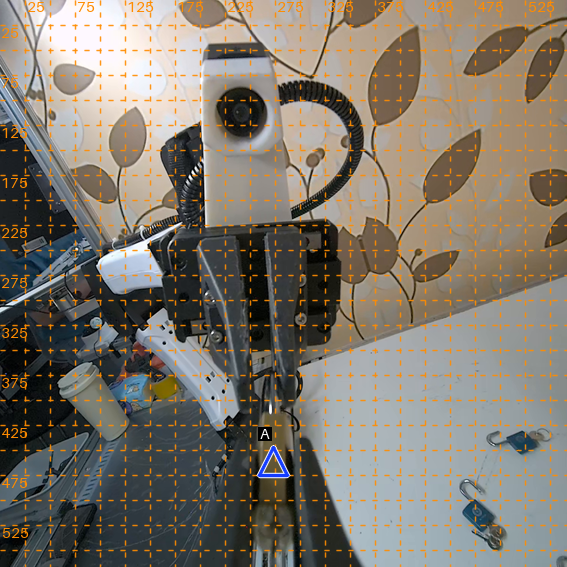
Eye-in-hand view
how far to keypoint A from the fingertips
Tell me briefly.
13 millimeters.
